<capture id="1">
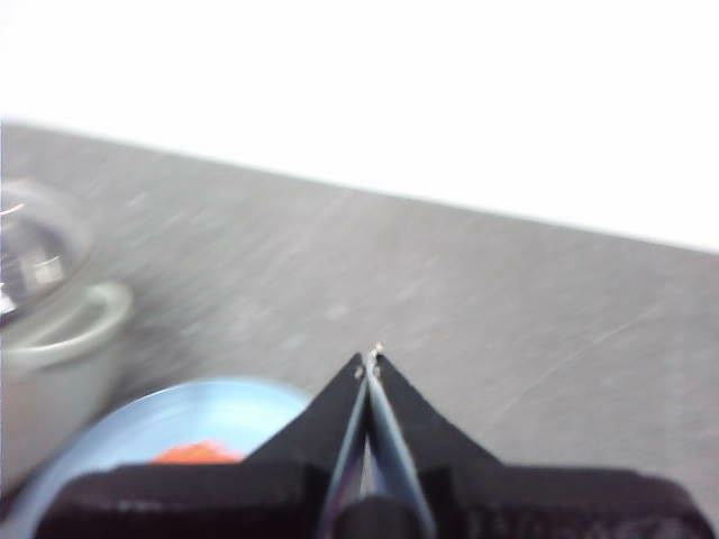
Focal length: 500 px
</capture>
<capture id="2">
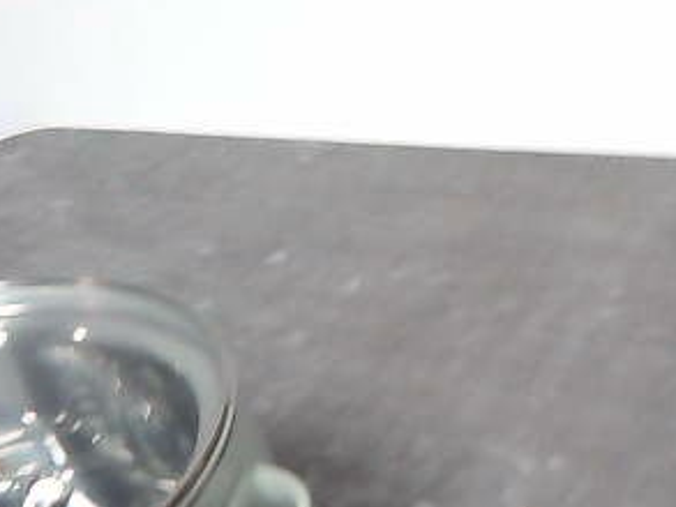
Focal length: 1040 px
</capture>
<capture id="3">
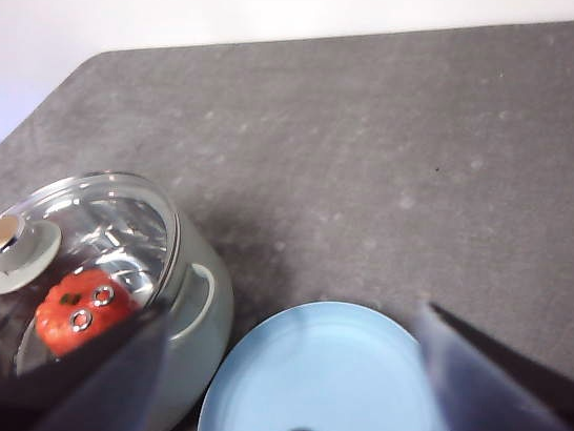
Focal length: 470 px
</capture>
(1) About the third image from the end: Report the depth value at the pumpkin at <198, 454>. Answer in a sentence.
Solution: Along the camera's viewing axis, the pumpkin at <198, 454> is 300 mm out.
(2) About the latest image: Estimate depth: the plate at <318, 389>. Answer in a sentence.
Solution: From the lens, the plate at <318, 389> is about 405 mm away.
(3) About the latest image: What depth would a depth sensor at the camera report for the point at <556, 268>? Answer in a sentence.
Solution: The distance from the camera to the point at <556, 268> is 410 mm.
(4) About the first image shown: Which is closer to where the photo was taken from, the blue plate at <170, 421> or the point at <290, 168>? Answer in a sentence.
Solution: Out of the blue plate at <170, 421> and the point at <290, 168>, closest to the camera is the blue plate at <170, 421>.
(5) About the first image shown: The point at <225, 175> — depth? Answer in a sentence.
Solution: The distance between the lens and the point at <225, 175> is 777 mm.
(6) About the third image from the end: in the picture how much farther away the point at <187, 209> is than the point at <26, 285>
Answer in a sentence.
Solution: The distance from the camera to the point at <187, 209> exceeds that to the point at <26, 285> by 262 mm.
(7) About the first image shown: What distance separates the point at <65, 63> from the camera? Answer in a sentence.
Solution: From the lens, the point at <65, 63> is about 851 mm away.
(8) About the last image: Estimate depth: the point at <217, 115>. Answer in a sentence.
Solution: The point at <217, 115> is at a depth of 729 mm.
